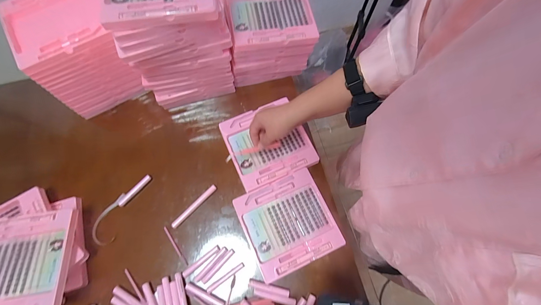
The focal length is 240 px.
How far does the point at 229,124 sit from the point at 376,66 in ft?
1.19

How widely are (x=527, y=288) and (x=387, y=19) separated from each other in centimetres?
184.0

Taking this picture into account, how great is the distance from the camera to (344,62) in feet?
5.21

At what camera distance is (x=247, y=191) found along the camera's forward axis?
0.56 m

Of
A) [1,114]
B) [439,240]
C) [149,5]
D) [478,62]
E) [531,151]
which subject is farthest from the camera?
[1,114]

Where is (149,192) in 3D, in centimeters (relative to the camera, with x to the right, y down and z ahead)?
(-28.3, 9.4, 57.1)

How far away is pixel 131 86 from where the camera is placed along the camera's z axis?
62.6 cm

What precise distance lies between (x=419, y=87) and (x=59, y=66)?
0.64 m

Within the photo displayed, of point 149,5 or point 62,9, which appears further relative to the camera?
point 62,9

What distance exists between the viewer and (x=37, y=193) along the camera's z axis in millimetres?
534

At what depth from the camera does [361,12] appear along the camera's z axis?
1.27 m

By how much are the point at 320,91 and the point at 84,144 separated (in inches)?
24.30

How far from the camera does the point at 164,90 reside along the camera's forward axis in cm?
58.5

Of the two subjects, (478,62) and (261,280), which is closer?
(478,62)

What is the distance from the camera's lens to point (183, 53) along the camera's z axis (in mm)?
495

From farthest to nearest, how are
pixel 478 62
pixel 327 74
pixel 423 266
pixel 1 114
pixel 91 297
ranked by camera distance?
pixel 327 74, pixel 1 114, pixel 91 297, pixel 423 266, pixel 478 62

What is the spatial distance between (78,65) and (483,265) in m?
0.71

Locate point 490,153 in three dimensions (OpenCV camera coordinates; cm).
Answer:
(18.9, 0.1, 21.0)

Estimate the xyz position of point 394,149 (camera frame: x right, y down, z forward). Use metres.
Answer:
(0.161, -0.003, 0.317)

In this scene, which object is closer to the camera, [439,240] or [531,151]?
[531,151]

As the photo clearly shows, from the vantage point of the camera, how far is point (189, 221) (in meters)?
0.56

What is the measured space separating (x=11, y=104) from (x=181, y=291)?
0.67 m

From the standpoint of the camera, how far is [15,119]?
63.7 cm
